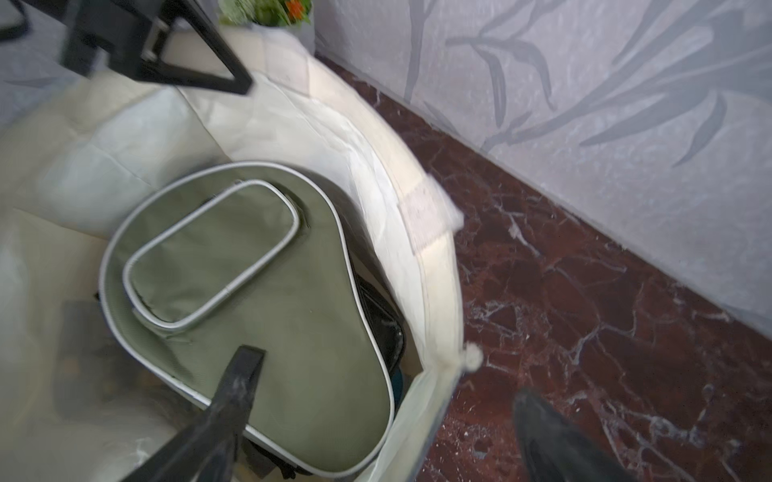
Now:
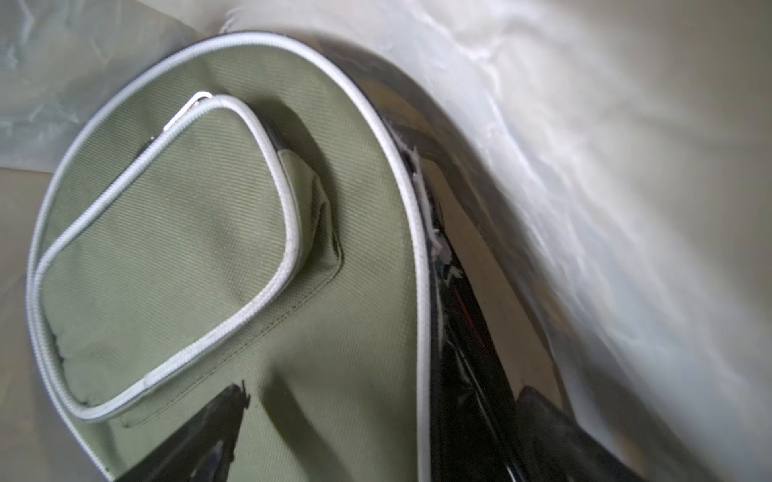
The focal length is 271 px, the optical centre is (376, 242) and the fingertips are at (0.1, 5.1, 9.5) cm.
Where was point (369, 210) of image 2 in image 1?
[319, 212]
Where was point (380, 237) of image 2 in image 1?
[324, 219]
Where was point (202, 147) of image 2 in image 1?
[243, 198]
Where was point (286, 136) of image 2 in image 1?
[287, 191]
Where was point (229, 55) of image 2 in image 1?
[246, 168]
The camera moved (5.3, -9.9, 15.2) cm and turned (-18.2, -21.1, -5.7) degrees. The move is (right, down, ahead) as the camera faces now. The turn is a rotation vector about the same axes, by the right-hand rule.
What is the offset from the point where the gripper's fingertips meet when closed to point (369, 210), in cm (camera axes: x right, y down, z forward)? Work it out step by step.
Match in image 1: (319, 212)
Lens distortion: small
Corrected for the turn = (319, 212) rotated by (18.2, 21.1, 5.7) degrees = (428, 117)
Shift in y = 117 − 210 = -93 px
Pixels from centre = 117 − 242 = -125 px
Depth = (focal length × move down − pixels from centre × move ahead) / shift = (271 × (-9.9) − (-125) × 15.2) / (-93) = (-2682.9 − (-1900)) / (-93) = -782.9 / (-93) = 8.4 cm
Right of the camera = (x − centre x) × depth / focal length = (369 − 376) × 8.4 / 271 = -0.2 cm
Down from the camera = (y − centre y) × depth / focal length = (210 − 242) × 8.4 / 271 = -1.0 cm
From the fingertips = (right, down, depth) − fingertips = (-0.2, -1.0, 8.4) − (0.1, 5.1, 9.5) = (-0.3, -6.1, -1.1) cm
Is that point where the fingertips would close? no
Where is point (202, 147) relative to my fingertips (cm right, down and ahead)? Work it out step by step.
Match in image 1: (243, 198)
Lens distortion: small
Corrected for the turn = (243, 198) rotated by (18.2, 21.1, 5.7) degrees = (354, 102)
Shift in x = 354 − 202 = 152 px
Pixels from centre = 354 − 376 = -22 px
Depth = (focal length × move right − pixels from centre × move ahead) / shift = (271 × 5.3 − (-22) × 15.2) / 152 = (1436.3 − (-334.4)) / 152 = 1770.7 / 152 = 11.6 cm
Right of the camera ≈ -7.5 cm
Down from the camera ≈ -3.8 cm
From the fingertips = (right, down, depth) − fingertips = (-7.5, -3.8, 11.6) − (0.1, 5.1, 9.5) = (-7.6, -8.9, 2.1) cm
Is that point where the fingertips would close? no
